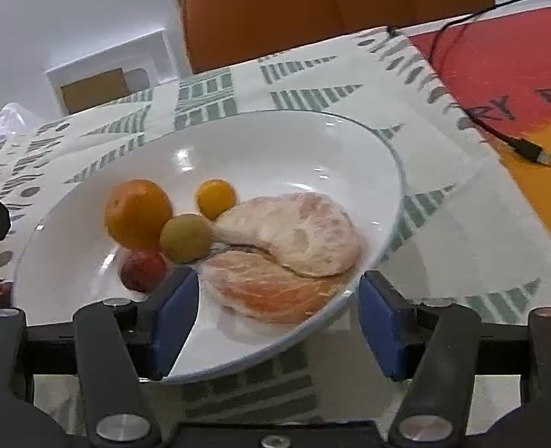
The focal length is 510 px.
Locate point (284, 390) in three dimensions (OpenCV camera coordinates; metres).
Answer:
(0.004, 0.069, 0.206)

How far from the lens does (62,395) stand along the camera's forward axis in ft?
0.74

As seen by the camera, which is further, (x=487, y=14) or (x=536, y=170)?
(x=487, y=14)

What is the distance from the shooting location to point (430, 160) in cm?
28.8

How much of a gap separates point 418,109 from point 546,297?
0.590 ft

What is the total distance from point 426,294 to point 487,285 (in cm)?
2.8

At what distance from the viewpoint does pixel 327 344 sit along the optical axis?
8.59 inches

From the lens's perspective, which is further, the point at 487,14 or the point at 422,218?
the point at 487,14

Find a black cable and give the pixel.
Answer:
[528,150]

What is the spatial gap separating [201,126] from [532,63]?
0.907 ft

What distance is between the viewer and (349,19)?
2.486 feet

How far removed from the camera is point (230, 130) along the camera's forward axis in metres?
0.33

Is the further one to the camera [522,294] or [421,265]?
[421,265]

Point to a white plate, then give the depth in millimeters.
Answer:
(330, 142), 291 millimeters

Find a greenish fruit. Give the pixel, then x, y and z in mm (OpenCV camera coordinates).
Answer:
[186,237], at (-47, 7, 268)

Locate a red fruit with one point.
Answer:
(143, 269)

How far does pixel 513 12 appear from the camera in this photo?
485mm

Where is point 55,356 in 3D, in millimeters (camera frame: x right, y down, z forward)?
(-41, 26, 88)

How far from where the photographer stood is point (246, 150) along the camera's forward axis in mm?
323

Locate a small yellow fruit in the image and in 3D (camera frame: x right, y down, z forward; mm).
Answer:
(214, 198), at (-35, -15, 293)

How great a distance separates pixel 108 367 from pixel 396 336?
0.176ft

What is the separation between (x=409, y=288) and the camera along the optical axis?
228mm
